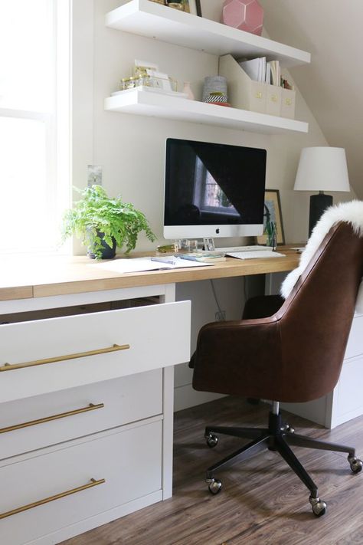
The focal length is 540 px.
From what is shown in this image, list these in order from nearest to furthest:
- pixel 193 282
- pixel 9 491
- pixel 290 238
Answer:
pixel 9 491 < pixel 193 282 < pixel 290 238

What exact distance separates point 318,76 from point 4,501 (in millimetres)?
2483

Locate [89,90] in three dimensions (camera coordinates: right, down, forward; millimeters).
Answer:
(-356, -701, 2086)

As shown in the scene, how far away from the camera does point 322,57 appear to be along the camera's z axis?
2748 mm

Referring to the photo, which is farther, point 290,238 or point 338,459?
point 290,238

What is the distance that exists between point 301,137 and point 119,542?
7.46 feet

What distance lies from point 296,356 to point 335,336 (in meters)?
0.15

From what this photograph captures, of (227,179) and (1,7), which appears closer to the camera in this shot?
(1,7)

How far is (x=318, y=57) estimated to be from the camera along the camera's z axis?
2770 millimetres

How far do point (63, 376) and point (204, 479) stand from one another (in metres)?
0.85

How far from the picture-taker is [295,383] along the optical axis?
179 cm

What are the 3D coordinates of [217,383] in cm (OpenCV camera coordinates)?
(12, 38, 185)

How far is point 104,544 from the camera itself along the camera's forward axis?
1596mm

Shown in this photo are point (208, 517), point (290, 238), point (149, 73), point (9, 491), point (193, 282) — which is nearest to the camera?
point (9, 491)

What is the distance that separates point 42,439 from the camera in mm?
1517

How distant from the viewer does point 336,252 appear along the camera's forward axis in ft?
5.42

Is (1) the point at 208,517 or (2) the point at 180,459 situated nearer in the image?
(1) the point at 208,517

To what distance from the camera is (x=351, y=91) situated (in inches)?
111

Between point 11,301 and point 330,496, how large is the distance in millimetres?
1288

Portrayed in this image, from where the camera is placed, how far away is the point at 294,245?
9.65 ft

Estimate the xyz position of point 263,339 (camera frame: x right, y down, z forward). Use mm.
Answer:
(270, 221, 1773)

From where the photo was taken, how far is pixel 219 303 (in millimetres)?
2738

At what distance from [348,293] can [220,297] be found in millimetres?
1050
